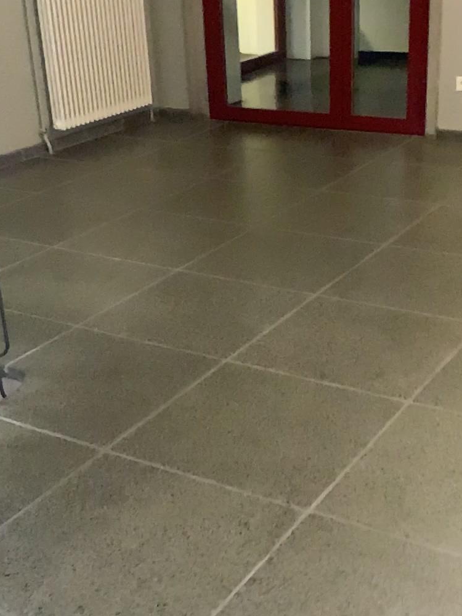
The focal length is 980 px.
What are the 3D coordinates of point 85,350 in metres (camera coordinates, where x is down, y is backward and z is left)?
(0.15, -3.53, 0.52)

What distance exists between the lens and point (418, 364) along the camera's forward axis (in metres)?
3.30

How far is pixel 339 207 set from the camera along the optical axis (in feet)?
16.3

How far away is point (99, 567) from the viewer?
2.39 metres

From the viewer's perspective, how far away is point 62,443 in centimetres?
295

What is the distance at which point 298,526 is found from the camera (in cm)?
250

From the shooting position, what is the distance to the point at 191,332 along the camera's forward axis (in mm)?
3648

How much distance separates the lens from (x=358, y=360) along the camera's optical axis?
11.0ft

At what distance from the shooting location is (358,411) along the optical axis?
303cm

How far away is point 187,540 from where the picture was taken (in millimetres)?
2474

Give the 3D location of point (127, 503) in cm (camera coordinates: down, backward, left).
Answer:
(53, -264, 28)
